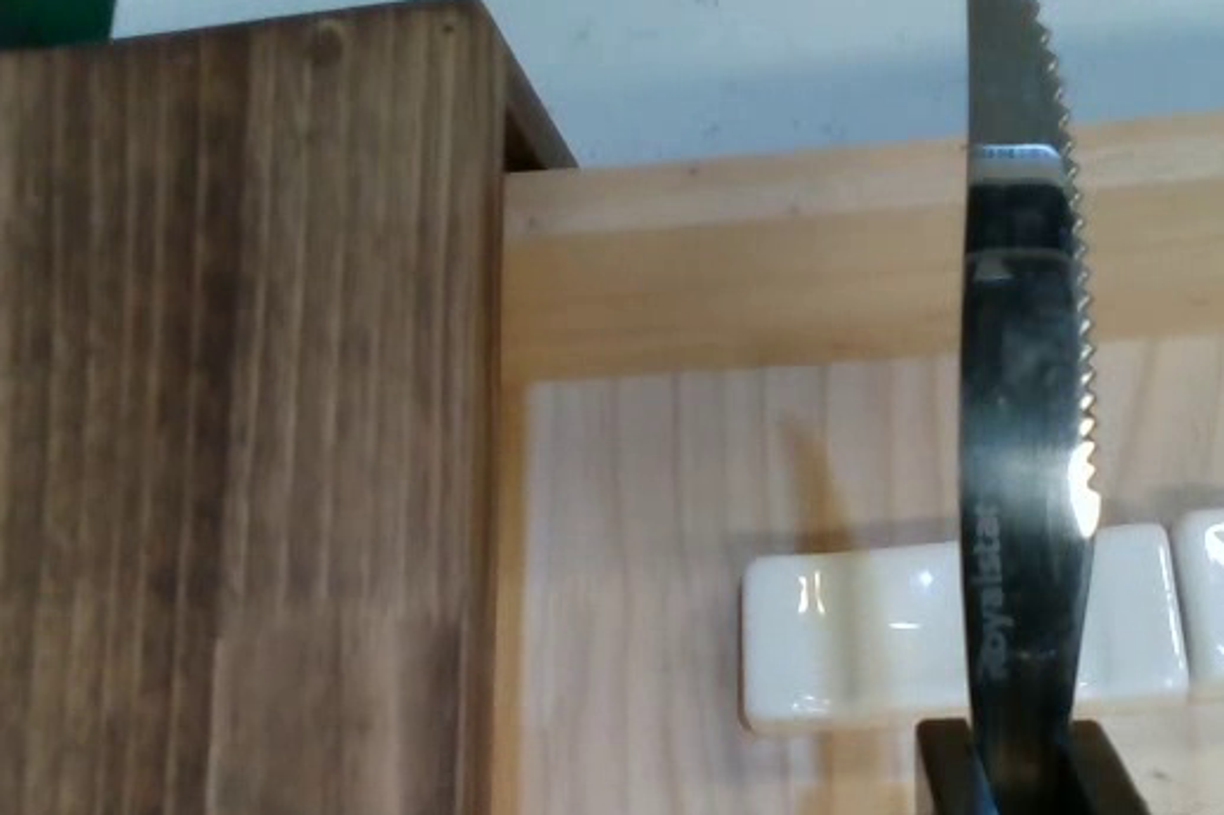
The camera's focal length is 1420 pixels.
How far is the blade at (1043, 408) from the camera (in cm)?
15.3
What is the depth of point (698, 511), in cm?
40.1
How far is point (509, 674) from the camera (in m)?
0.399
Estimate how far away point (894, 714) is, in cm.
36.2
